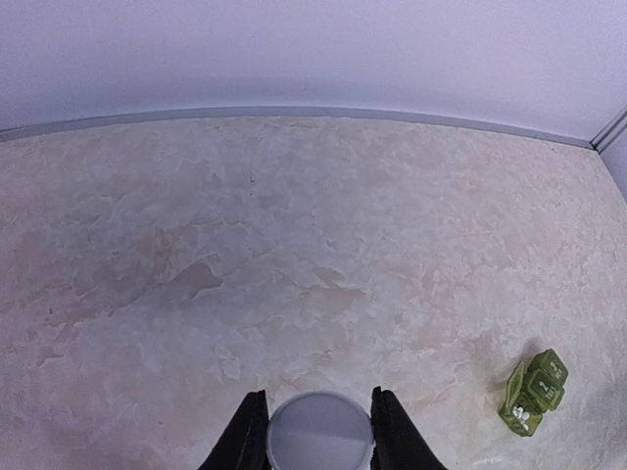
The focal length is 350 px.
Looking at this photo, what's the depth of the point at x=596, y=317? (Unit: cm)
around 34.2 centimetres
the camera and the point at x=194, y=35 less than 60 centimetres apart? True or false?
true
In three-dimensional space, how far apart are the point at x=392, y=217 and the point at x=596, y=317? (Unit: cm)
around 31.9 centimetres
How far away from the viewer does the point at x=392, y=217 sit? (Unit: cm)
around 34.5 centimetres
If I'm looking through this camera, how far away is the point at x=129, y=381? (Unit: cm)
around 22.2 centimetres
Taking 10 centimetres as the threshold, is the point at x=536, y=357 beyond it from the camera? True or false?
true
